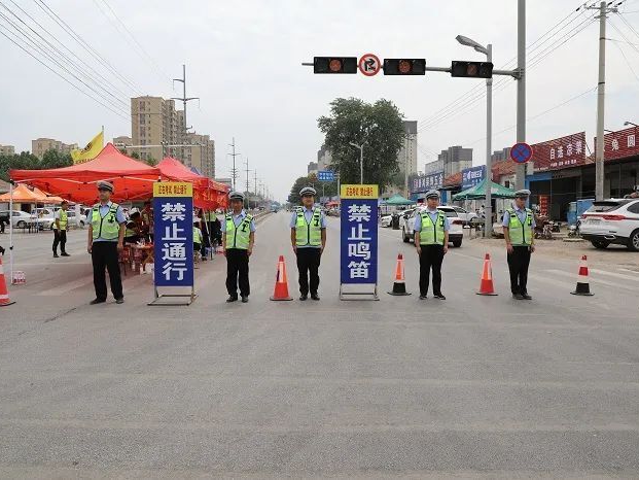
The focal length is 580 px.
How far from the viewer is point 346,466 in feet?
12.1

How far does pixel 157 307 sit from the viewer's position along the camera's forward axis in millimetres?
9460

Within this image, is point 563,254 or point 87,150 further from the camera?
point 87,150

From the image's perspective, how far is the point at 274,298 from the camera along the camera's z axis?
33.0ft

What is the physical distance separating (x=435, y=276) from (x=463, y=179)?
140 ft

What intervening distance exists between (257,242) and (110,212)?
16797 mm

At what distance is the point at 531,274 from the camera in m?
14.0

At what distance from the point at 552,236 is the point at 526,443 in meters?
24.0

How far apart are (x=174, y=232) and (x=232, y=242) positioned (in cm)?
103

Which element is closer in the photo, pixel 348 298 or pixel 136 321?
pixel 136 321

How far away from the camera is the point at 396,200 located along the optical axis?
157ft

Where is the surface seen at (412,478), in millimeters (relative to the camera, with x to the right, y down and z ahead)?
(567, 1459, 3534)

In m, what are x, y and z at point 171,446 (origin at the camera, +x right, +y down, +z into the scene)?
(-1.02, 1.42, 3.98)

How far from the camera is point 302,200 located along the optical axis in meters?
9.97

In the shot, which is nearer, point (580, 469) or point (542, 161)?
point (580, 469)

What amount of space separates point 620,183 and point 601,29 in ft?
44.1

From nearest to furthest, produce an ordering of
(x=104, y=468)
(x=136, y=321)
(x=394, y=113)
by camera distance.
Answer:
(x=104, y=468) < (x=136, y=321) < (x=394, y=113)

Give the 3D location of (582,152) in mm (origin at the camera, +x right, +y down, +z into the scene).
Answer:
(15215, -5022, 33303)

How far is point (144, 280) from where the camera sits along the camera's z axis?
13331 millimetres

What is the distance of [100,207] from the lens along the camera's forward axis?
9.91m

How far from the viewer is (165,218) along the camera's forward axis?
9984mm

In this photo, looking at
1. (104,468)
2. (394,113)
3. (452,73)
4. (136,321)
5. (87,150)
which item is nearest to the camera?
(104,468)

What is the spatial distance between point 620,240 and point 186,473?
62.4 feet
